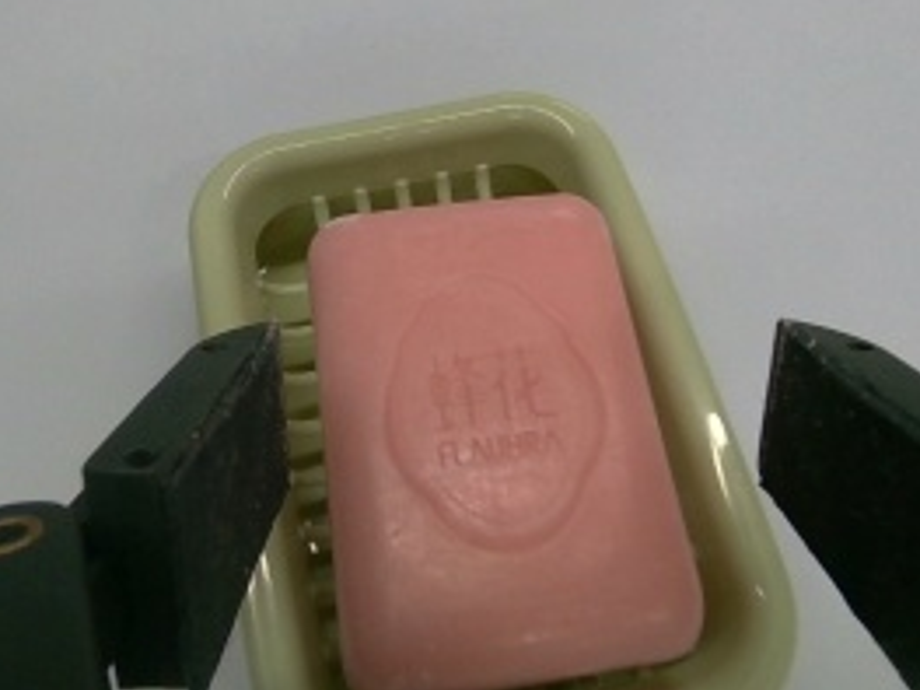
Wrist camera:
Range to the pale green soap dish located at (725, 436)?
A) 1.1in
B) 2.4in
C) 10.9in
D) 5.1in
D
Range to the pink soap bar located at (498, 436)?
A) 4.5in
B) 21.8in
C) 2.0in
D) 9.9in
A
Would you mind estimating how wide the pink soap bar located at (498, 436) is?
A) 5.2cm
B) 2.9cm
A
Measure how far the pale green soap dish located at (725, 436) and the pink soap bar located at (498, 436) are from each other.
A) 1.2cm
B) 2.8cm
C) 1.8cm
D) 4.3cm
D
